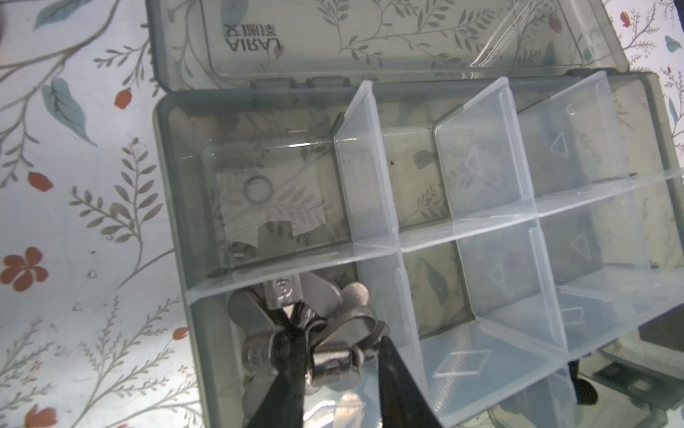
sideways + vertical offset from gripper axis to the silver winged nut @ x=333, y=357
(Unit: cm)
0.3 centimeters to the left, then 0.1 centimeters down.
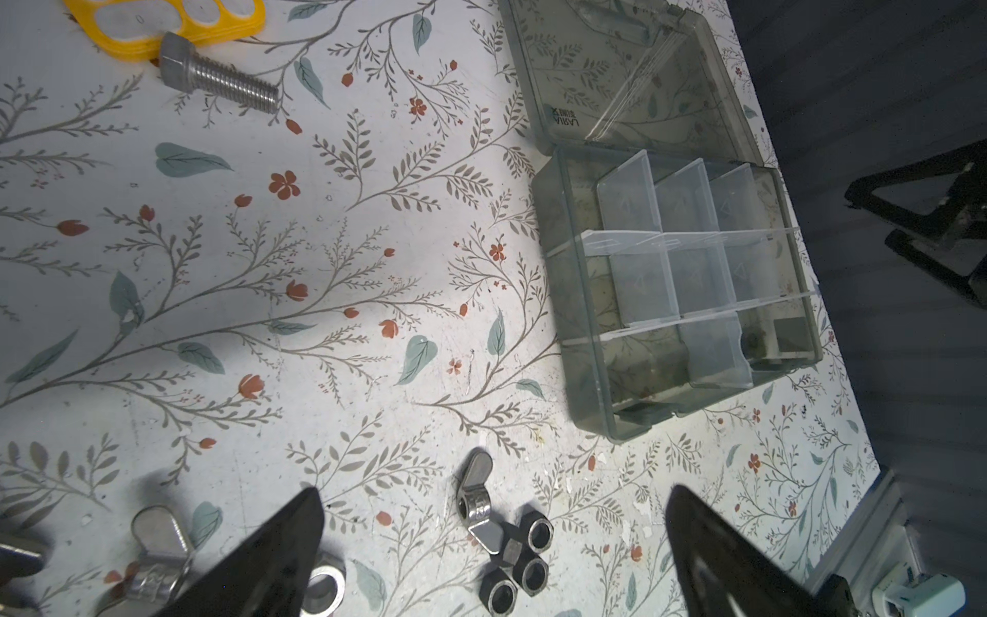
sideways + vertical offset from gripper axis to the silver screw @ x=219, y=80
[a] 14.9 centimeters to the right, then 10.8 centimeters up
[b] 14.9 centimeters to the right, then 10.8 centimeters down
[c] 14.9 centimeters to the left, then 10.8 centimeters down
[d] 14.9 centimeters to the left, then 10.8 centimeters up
d
